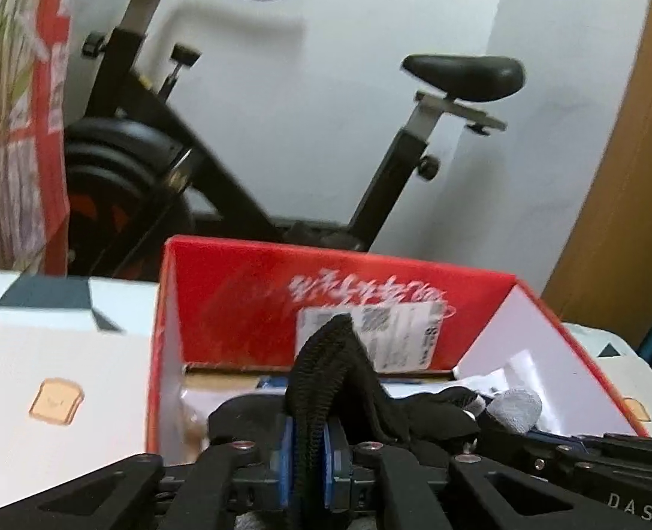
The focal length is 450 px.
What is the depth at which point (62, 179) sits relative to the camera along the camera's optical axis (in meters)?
0.685

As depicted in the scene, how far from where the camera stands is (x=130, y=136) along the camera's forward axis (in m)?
0.771

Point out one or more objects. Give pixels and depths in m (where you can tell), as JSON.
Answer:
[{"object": "open red box", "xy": [254, 286], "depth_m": 0.333}, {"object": "black glove", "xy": [410, 418]}, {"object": "exercise bike", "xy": [206, 154], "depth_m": 0.844}]

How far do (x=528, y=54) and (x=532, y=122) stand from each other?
0.614 feet

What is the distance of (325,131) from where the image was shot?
113.4 cm

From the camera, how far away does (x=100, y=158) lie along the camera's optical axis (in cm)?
77.2

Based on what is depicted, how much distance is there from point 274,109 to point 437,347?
86.0 cm

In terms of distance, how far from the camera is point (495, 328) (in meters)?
0.402

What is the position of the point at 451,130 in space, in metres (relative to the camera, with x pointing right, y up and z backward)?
(0.353, 0.385, -1.191)

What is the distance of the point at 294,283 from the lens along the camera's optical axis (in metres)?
0.340

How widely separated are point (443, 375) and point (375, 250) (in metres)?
0.935

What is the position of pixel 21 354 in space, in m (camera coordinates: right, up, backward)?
(-0.274, -0.073, -0.329)

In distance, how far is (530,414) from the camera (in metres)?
0.207

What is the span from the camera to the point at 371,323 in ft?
1.228

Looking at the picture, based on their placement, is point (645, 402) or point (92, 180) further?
point (92, 180)

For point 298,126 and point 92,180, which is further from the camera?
point 298,126

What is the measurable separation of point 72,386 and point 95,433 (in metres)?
0.057

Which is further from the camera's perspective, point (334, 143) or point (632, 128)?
point (334, 143)
